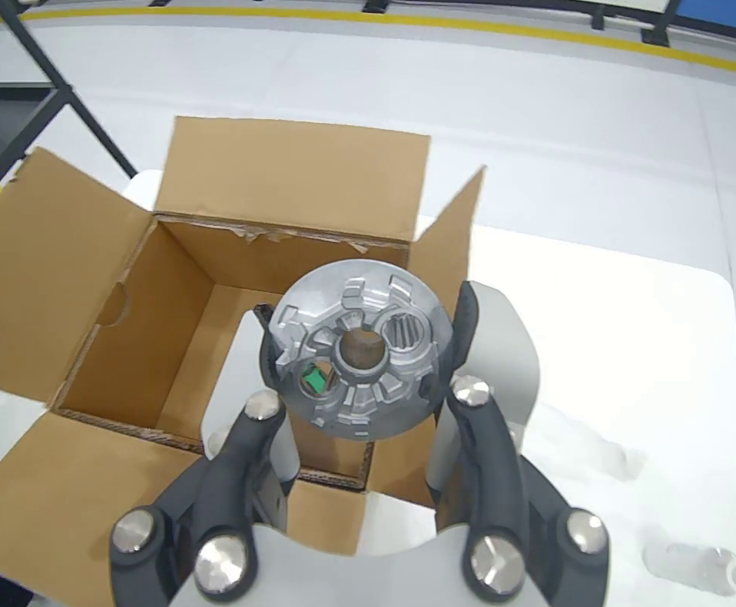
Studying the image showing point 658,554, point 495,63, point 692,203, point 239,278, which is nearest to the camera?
point 658,554

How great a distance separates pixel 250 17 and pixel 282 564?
104.74 inches

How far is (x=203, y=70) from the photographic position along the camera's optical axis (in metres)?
1.832

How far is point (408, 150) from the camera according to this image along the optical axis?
391 mm

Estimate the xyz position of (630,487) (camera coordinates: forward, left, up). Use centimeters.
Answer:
(40.0, -29.3, -21.0)

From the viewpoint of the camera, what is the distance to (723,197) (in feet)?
4.277

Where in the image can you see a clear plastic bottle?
(695, 568)

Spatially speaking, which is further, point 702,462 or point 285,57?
point 285,57

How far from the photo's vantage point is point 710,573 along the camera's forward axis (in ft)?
0.936

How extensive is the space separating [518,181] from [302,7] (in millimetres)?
1688

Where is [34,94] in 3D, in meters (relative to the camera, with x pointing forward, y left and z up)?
(0.642, 0.611, 0.379)

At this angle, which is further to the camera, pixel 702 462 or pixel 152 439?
pixel 702 462

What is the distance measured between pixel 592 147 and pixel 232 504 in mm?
1797

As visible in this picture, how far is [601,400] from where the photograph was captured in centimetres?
44.0

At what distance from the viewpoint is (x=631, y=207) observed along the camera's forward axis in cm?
130.9

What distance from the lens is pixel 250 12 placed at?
206.1 cm

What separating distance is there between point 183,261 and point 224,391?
440mm

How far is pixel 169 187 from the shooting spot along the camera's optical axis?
0.424 m
